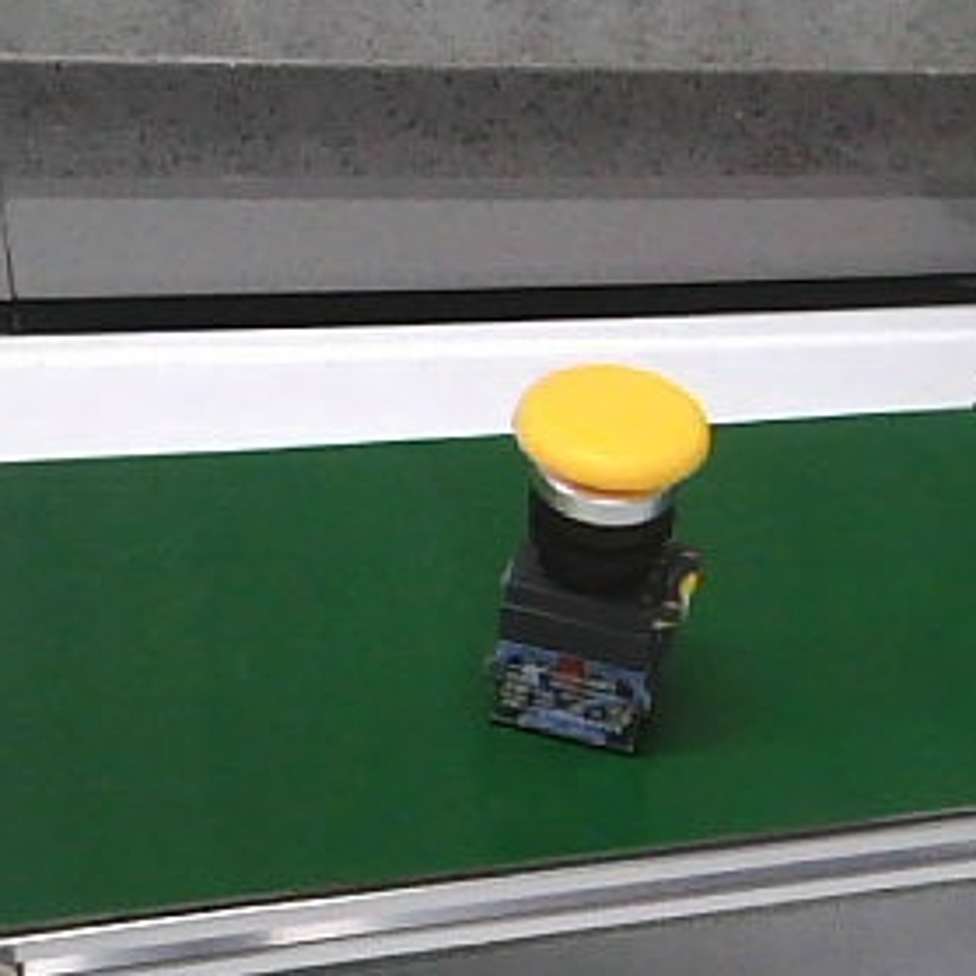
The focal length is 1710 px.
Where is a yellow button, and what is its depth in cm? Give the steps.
Position in the image: (617, 432)
Endpoints: (515, 430), (708, 430)
Span in the image = 708 − 515 = 193 px
Physical span ≈ 3.6 cm
Depth = focal length × physical span ÷ span in the image = 1710 × 3.6 ÷ 193 = 31.9 cm
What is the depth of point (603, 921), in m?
0.357
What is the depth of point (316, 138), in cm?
55.9
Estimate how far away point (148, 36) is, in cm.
54.1
